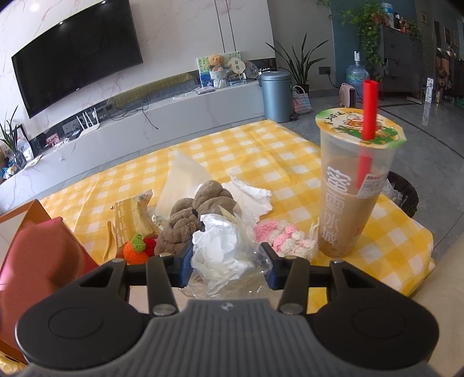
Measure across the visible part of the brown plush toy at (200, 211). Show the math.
Real size ≈ 10.7 cm
Edge pixels: (157, 240), (229, 192)
Size in the image = √((229 - 157)² + (240 - 192)²) = 87 px
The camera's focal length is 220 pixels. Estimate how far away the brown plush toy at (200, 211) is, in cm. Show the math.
Depth = focal length × real size / size in the image = 220 × 10.7 / 87 = 27.1 cm
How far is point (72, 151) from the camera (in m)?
1.355
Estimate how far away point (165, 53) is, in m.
1.368
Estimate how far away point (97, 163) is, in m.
1.484
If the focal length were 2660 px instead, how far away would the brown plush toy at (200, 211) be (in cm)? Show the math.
Depth = focal length × real size / size in the image = 2660 × 10.7 / 87 = 327.1 cm
